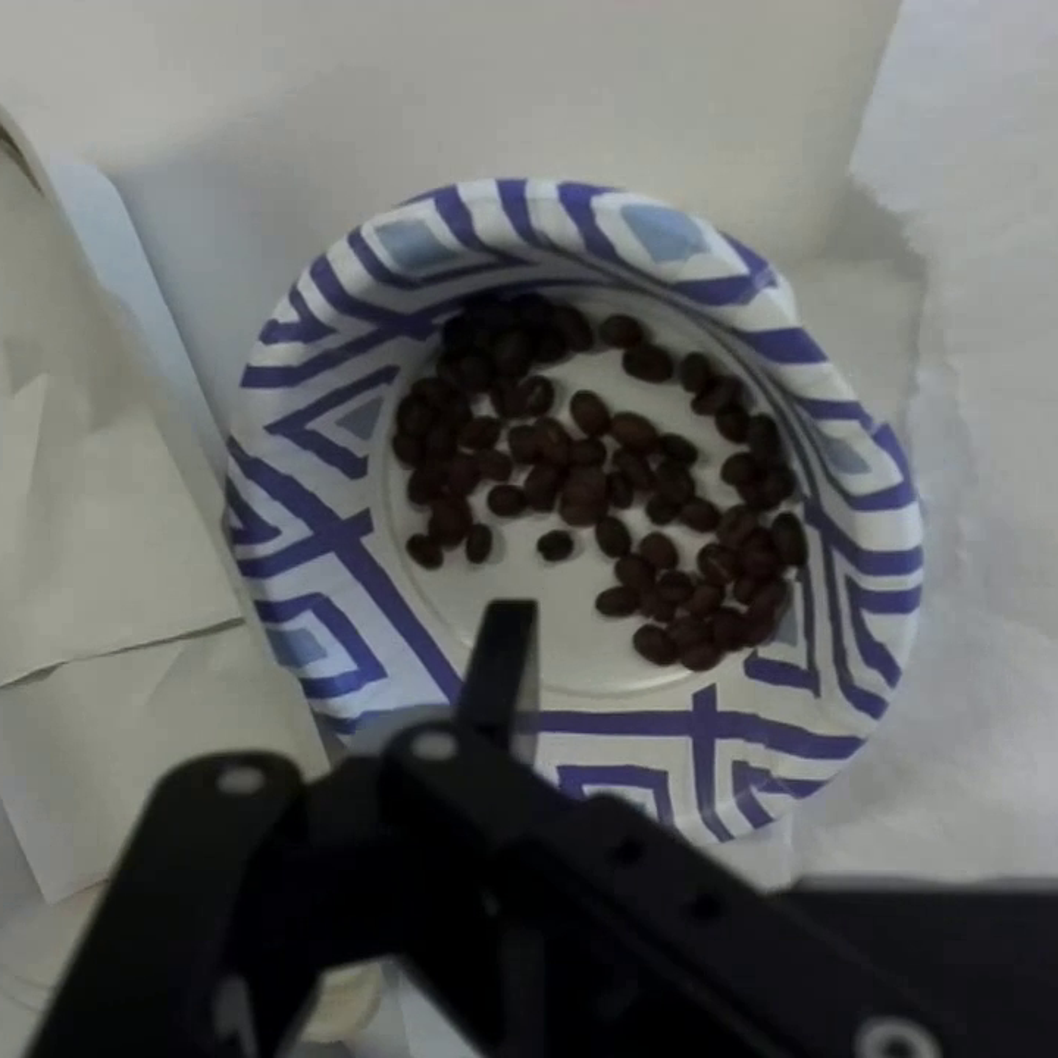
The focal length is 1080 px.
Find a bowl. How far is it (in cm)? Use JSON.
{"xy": [714, 744], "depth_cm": 24.8}
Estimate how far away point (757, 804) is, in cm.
23.5
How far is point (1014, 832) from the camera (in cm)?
25.6
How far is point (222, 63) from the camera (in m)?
0.24
